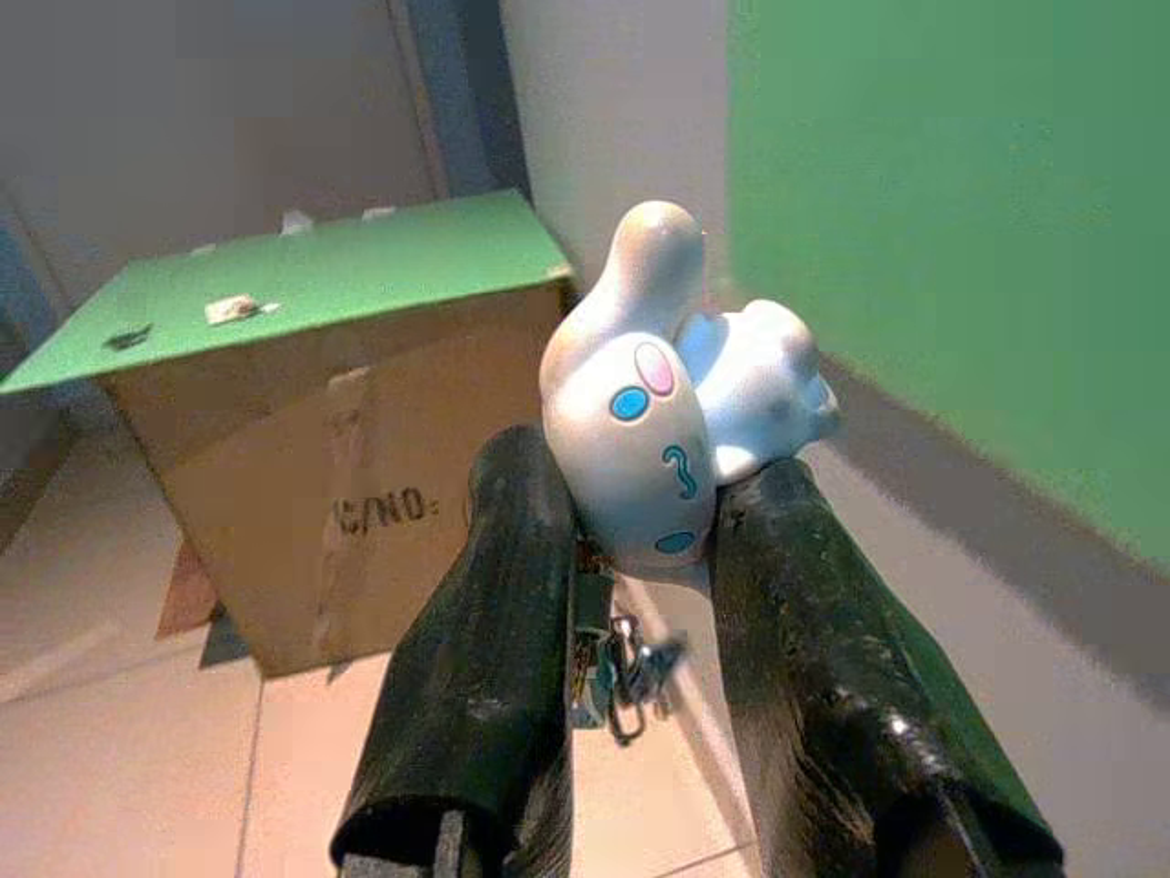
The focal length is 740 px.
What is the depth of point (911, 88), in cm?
24.1
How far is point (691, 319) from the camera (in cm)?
8.9
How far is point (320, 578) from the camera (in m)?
0.920
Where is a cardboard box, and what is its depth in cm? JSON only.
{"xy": [362, 370], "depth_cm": 80.1}
